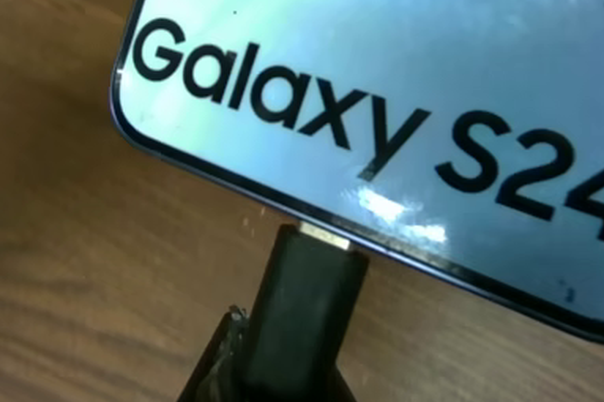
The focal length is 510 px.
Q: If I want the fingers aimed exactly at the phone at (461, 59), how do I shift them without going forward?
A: right 2.1 cm, up 5.7 cm
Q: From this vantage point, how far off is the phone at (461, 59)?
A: 5.8 cm
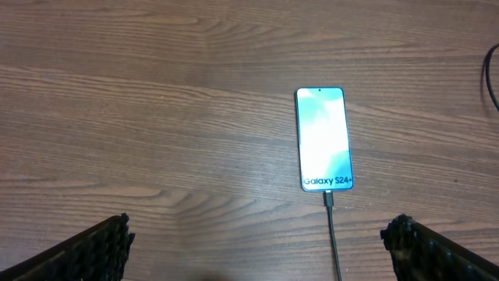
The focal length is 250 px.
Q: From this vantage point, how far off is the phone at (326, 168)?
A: 36.9 cm
